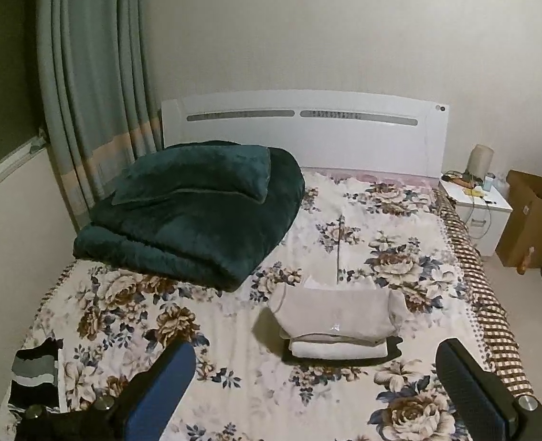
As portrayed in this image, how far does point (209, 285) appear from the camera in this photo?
2.951 feet

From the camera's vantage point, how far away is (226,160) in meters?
1.155

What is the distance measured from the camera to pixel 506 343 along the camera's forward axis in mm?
593

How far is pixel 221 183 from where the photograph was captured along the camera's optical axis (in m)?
1.095

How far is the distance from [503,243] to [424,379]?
1.493 m

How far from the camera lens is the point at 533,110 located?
45.66 inches

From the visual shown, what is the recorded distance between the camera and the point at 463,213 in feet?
4.397

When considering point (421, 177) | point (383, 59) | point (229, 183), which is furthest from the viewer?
point (421, 177)

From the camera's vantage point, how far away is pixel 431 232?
41.90 inches

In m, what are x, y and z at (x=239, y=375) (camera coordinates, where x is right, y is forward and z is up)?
(-0.089, 0.649, -0.377)

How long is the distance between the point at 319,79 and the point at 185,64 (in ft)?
2.588

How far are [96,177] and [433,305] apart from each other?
155.4 centimetres

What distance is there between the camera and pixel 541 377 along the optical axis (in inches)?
31.15

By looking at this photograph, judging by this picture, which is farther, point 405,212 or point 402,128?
point 402,128

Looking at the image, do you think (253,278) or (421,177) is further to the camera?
(421,177)

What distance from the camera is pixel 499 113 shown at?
1.261m

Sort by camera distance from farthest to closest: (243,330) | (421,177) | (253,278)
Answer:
(421,177) → (253,278) → (243,330)

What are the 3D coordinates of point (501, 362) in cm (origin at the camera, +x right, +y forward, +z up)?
(62.4, 54.3, -38.1)

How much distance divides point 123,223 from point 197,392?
682 mm

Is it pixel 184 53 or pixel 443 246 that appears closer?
pixel 443 246

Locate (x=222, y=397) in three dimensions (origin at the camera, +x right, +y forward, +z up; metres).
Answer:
(-0.130, 0.599, -0.413)

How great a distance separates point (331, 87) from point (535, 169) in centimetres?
148.4

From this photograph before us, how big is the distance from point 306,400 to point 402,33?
1.659m
